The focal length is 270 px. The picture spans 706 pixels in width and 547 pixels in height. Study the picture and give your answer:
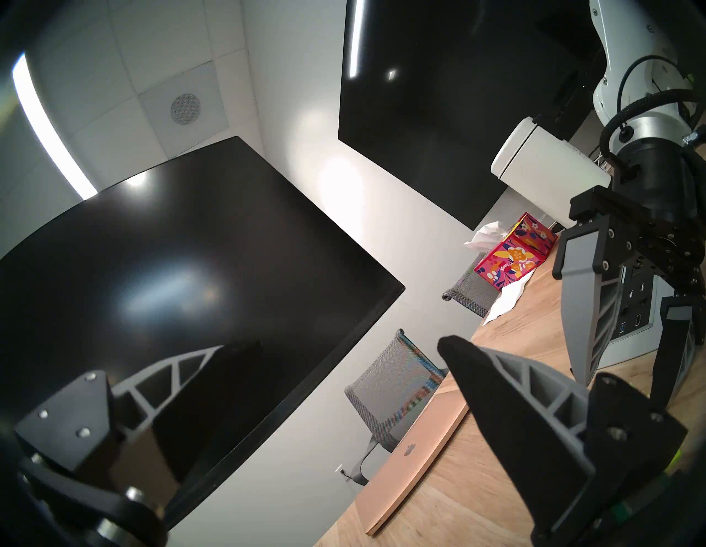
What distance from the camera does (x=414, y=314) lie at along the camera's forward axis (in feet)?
7.37

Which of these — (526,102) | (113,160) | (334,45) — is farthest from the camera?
(113,160)

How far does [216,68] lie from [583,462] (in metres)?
2.45

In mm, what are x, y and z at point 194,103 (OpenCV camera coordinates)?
(-1152, -1233, 1743)

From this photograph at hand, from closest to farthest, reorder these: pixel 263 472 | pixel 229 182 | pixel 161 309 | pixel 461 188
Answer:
pixel 161 309, pixel 229 182, pixel 461 188, pixel 263 472

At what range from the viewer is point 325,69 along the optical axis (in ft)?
4.81

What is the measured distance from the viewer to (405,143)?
1278 mm

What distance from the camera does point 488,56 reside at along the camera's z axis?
0.79 metres

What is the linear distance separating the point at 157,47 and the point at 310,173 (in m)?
1.40

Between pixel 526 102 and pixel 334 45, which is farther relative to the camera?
pixel 334 45

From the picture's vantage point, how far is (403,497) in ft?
1.19

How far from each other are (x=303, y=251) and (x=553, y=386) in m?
0.30

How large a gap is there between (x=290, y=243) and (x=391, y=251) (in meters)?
1.81

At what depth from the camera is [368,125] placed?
1.35m

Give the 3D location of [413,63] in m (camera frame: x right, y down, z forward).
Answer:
(0.254, -0.854, 0.995)

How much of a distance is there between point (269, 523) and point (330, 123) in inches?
118.07

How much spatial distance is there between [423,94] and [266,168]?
0.99 m

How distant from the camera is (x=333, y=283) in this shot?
324mm

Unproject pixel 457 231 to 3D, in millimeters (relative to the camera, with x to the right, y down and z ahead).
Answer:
(619, -235, 1528)

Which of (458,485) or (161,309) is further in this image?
(458,485)

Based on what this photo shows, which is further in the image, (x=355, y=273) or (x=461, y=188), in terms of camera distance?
(x=461, y=188)

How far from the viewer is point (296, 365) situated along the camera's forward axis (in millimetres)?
262

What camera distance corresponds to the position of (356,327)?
302 millimetres
